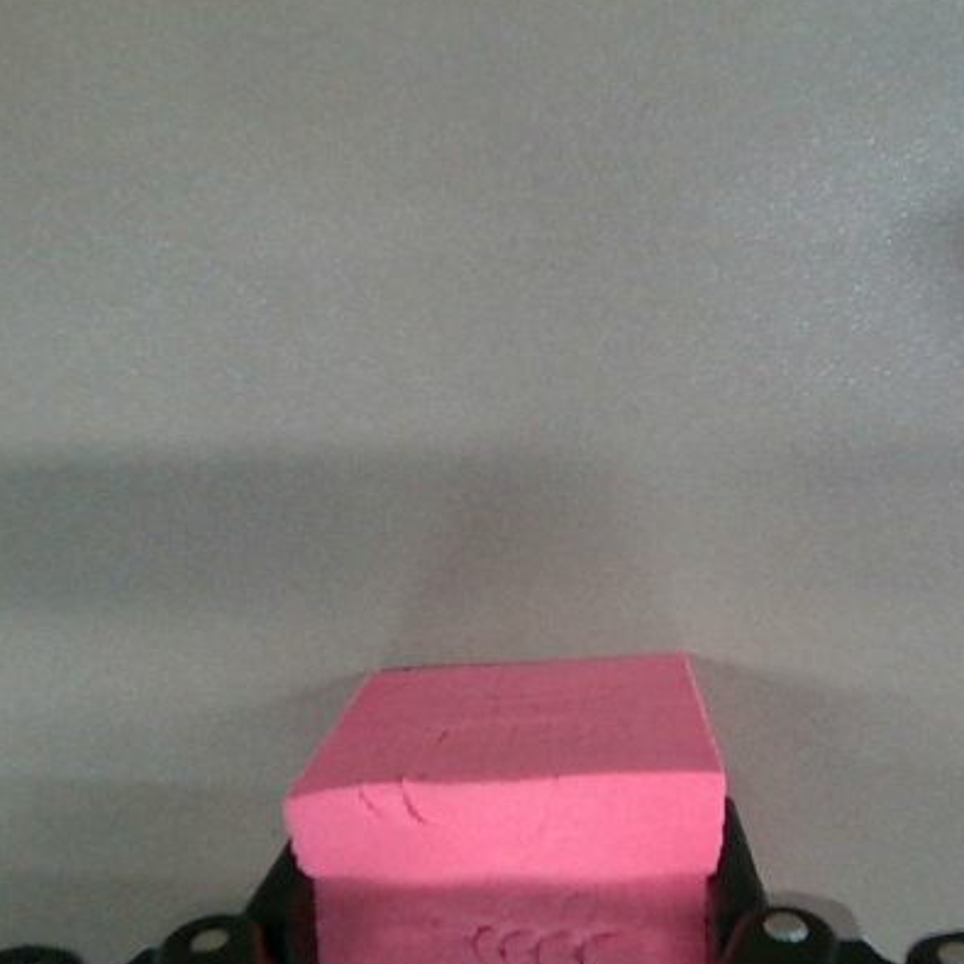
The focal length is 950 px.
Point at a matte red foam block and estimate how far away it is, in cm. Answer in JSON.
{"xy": [506, 823], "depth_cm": 12.6}
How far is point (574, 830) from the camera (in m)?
0.127
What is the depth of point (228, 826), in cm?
19.1
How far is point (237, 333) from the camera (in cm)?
17.8
